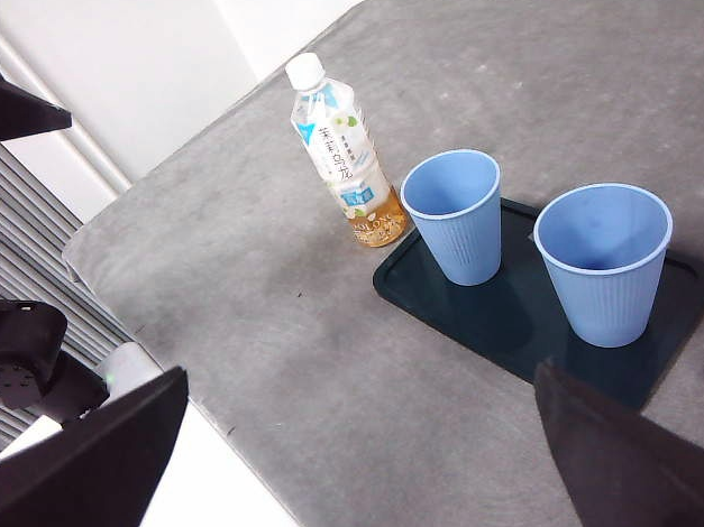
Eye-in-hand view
Between the point at (x=524, y=153) and the pale bottle near (x=343, y=155), what's closest to the camera?
Answer:
pale bottle near (x=343, y=155)
Between the point at (x=546, y=478) and the point at (x=554, y=90), what's closest to the camera?
Answer:
point at (x=546, y=478)
Between the point at (x=363, y=77) and the point at (x=600, y=363), what's closest to the camera?
Answer:
point at (x=600, y=363)
Between the point at (x=321, y=141) and the point at (x=332, y=36), what's closest to the camera?
Answer:
point at (x=321, y=141)
